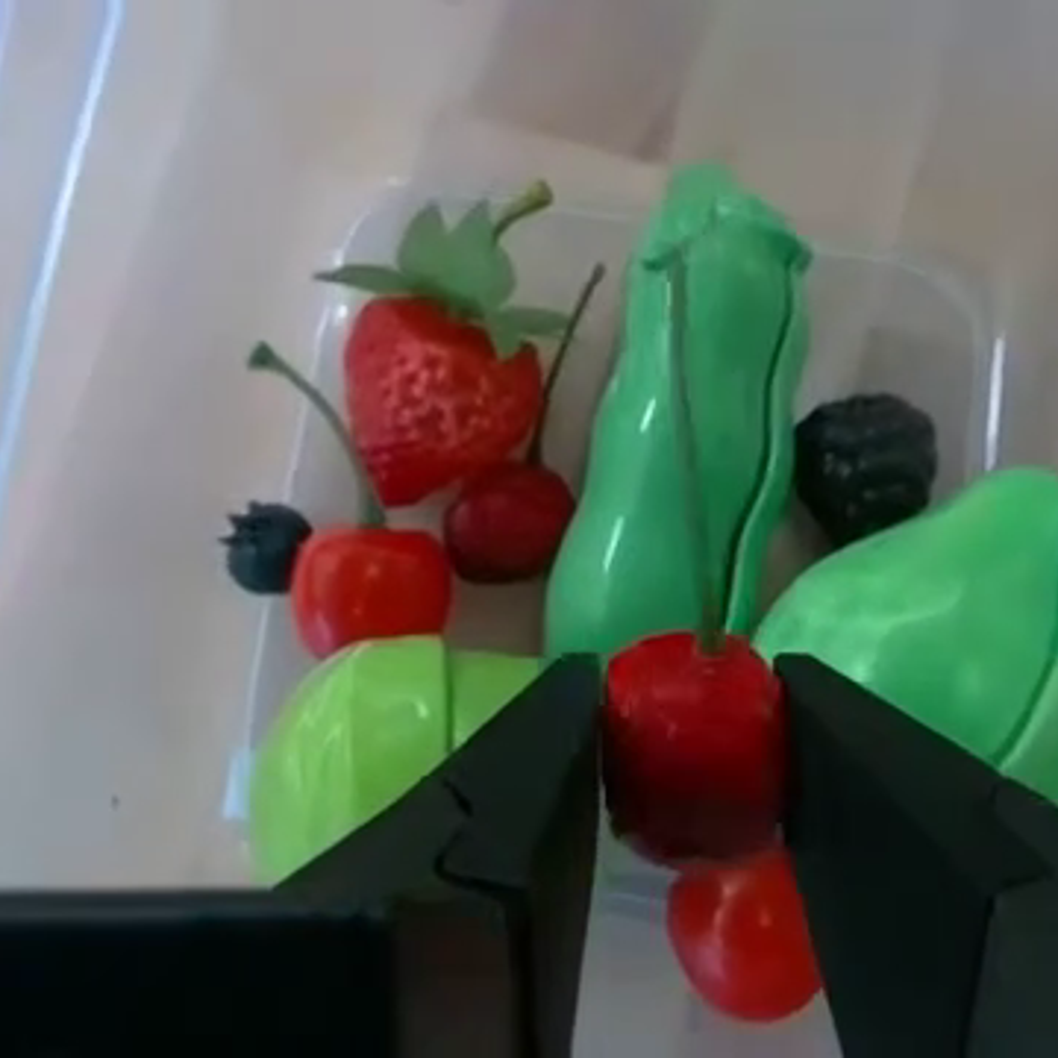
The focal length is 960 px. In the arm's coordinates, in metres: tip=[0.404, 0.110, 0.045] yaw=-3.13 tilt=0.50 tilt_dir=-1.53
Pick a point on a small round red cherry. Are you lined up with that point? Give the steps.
Small round red cherry: at (692, 745)
Where the gripper would land: (703, 703)
Offset right in the image ≈ -0.002 m
Offset up in the image ≈ -0.003 m
Image right, in the arm's axes = (cos(yaw), sin(yaw)) = (cos(-3.13), sin(-3.13)) = (-1.000, -0.012)
Image up, in the arm's axes = (-sin(yaw), cos(yaw)) = (0.012, -1.000)
Move = offset right × image right + offset up × image up = -0.002 × (-1.000, -0.012) + (-0.003) × (0.012, -1.000) = (0.002, 0.003) m
Goal = tip + move = (0.404, 0.110) + (0.002, 0.003) = (0.406, 0.113) m
Distance to move = √(0.002² + 0.003²) = 0.004 m
Lined up (within 0.02 m)? 0.004 < 0.02, so yes
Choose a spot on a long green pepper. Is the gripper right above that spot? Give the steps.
Long green pepper: at (692, 412)
Where the gripper would land: (703, 703)
Offset right in the image ≈ 0.001 m
Offset up in the image ≈ 0.042 m
Image right, in the arm's axes = (cos(yaw), sin(yaw)) = (cos(-3.13), sin(-3.13)) = (-1.000, -0.012)
Image up, in the arm's axes = (-sin(yaw), cos(yaw)) = (0.012, -1.000)
Move = offset right × image right + offset up × image up = 0.001 × (-1.000, -0.012) + 0.042 × (0.012, -1.000) = (0.000, -0.042) m
Goal = tip + move = (0.404, 0.110) + (0.000, -0.042) = (0.404, 0.068) m
Distance to move = √(0.000² + (-0.042)²) = 0.042 m
Lined up (within 0.02 m)? 0.042 ≥ 0.02, so no
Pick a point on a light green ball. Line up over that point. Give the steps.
Light green ball: at (365, 747)
Where the gripper would land: (703, 703)
Offset right in the image ≈ -0.044 m
Offset up in the image ≈ -0.006 m
Image right, in the arm's axes = (cos(yaw), sin(yaw)) = (cos(-3.13), sin(-3.13)) = (-1.000, -0.012)
Image up, in the arm's axes = (-sin(yaw), cos(yaw)) = (0.012, -1.000)
Move = offset right × image right + offset up × image up = -0.044 × (-1.000, -0.012) + (-0.006) × (0.012, -1.000) = (0.044, 0.007) m
Goal = tip + move = (0.404, 0.110) + (0.044, 0.007) = (0.448, 0.117) m
Distance to move = √(0.044² + 0.007²) = 0.045 m
Lined up before moving (within 0.02 m)? 0.045 ≥ 0.02, so no
